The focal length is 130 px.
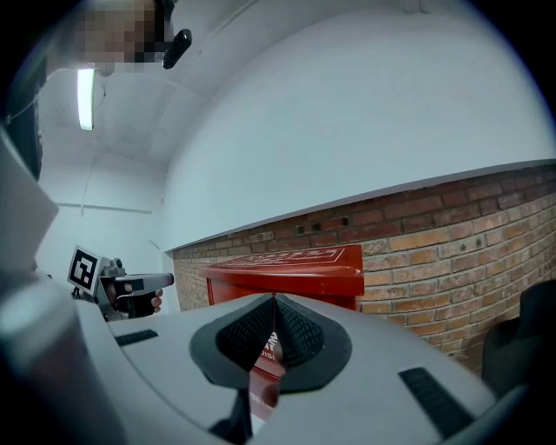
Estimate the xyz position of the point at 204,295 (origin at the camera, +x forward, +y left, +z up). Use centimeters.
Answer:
(108.2, 71.1, -69.4)

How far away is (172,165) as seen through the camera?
1755mm

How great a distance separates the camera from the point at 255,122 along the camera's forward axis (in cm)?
62.6

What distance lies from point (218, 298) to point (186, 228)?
1.075 metres

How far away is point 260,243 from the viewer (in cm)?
71.1

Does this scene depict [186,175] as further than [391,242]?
Yes

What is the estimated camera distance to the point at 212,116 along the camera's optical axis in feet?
3.331

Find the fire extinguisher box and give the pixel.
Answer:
(296, 267)

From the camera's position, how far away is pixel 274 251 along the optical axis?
0.655 meters

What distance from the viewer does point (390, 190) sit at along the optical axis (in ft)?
1.047

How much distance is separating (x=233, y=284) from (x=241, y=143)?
28.88 inches

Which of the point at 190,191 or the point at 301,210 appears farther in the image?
the point at 190,191

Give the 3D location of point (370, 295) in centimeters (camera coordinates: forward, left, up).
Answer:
(39.7, -34.6, -26.9)

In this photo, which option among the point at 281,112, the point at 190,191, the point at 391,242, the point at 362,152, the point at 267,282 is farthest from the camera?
the point at 190,191

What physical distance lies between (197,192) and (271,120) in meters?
0.781

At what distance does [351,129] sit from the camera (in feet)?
1.164

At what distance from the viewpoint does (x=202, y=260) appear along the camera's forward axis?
1104mm

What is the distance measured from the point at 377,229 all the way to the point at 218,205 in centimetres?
80.1
